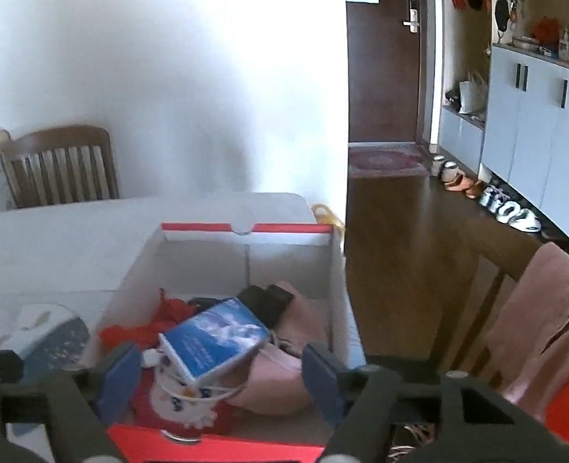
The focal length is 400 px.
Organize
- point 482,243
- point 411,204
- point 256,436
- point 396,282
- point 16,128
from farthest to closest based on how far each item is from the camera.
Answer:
point 411,204
point 396,282
point 16,128
point 482,243
point 256,436

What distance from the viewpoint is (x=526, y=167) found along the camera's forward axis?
1.80 m

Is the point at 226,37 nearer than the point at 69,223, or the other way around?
the point at 69,223

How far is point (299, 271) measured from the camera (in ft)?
1.65

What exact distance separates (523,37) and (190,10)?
6.092ft

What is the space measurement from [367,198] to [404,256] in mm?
607

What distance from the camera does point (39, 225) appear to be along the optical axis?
28.18 inches

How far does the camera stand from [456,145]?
2.36 m

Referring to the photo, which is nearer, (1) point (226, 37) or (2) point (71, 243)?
(2) point (71, 243)

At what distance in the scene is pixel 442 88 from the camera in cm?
237.6

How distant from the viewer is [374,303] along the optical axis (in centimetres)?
161.1

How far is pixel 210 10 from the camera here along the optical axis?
1.21 meters

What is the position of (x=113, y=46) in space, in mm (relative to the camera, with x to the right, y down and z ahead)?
(-561, -638, 1173)

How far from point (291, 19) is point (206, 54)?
33.1 centimetres

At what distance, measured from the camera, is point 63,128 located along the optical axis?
121.2cm

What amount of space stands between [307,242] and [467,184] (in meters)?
2.22

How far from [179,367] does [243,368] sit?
55mm

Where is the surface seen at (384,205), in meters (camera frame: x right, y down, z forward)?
(0.598, -0.153, 2.337)

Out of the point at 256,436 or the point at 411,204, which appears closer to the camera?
the point at 256,436

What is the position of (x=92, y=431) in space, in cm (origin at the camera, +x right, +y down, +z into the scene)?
(-3.3, 3.6, 5.9)

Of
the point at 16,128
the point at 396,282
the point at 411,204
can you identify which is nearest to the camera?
the point at 16,128

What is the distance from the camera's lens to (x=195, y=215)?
73.6 centimetres

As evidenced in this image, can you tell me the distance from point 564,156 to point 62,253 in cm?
199.0
